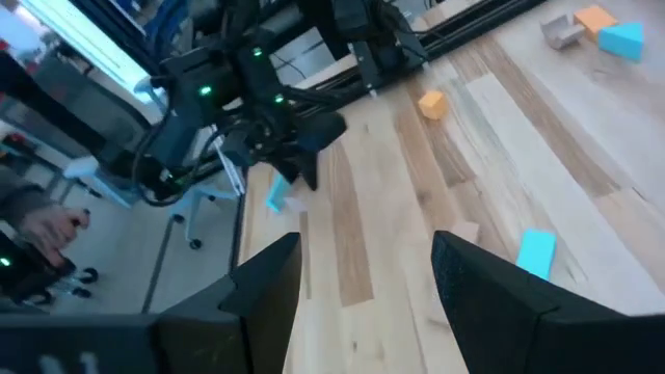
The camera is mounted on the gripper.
(1) camera distance: the surface at column 208, row 248 less than the surface at column 563, row 132? True or false?
Solution: False
(2) Length of the straight line joining the surface at column 472, row 282 and the surface at column 563, row 132? Tell me briefly.
Solution: Looks like 0.435 m.
(3) Find the distance between the surface at column 453, row 216 and the camera. Tell me briefly.
Solution: 0.431 m from the camera.
(4) Checking: how far is the surface at column 472, row 282 from my camera right now? Answer in a sentence.
Solution: It's roughly 0.079 m from the lens.
(5) how far away is the surface at column 248, row 55 from the camera in this shot
Answer in a sentence.
Solution: The surface at column 248, row 55 sits about 0.375 m away.
(6) Depth estimate for the surface at column 106, row 224, please. Answer in a sentence.
Solution: It's roughly 3.055 m from the lens.
